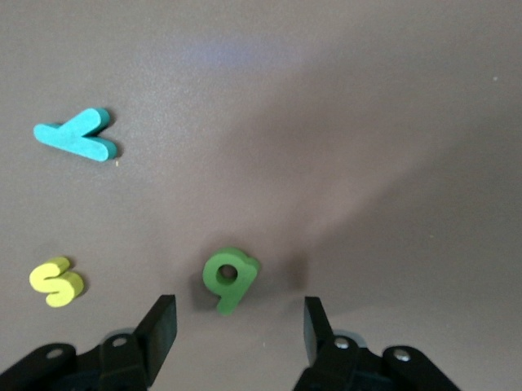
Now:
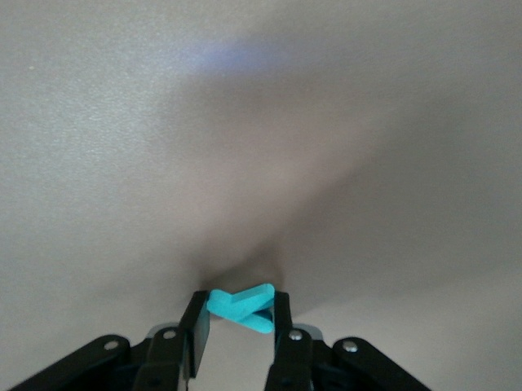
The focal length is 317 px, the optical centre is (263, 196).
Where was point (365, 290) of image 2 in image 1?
[245, 114]
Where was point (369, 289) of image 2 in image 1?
[249, 112]
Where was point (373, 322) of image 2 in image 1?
[263, 157]
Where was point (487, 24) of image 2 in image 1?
out of view
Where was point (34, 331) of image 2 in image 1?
out of view
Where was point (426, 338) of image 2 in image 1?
[331, 178]
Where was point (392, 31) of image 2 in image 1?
out of view
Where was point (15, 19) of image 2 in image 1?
out of view
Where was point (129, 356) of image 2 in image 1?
on the gripper
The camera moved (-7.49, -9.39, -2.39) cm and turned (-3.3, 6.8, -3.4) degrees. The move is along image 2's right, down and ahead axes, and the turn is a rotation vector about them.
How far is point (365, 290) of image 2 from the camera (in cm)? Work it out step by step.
Same point in image 1: (245, 114)
Lens distortion: small
With the camera's turn undone = (245, 114) rotated by (3.3, -6.8, 3.4) degrees = (212, 91)
Shift in y = 91 - 290 = -199 px
Pixels from centre = 91 - 196 = -105 px
Depth = (focal length * move down - pixels from centre * move ahead) / shift = (317 * (-9.39) - (-105) * (-2.39)) / (-199) = (-2976.63 - 250.95) / (-199) = -3227.58 / (-199) = 16.2 cm
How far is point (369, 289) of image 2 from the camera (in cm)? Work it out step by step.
Same point in image 1: (249, 112)
Lens distortion: small
With the camera's turn undone = (249, 112) rotated by (3.3, -6.8, 3.4) degrees = (216, 89)
Shift in y = 89 - 289 = -200 px
Pixels from centre = 89 - 196 = -107 px
Depth = (focal length * move down - pixels from centre * move ahead) / shift = (317 * (-9.39) - (-107) * (-2.39)) / (-200) = (-2976.63 - 255.73) / (-200) = -3232.36 / (-200) = 16.2 cm
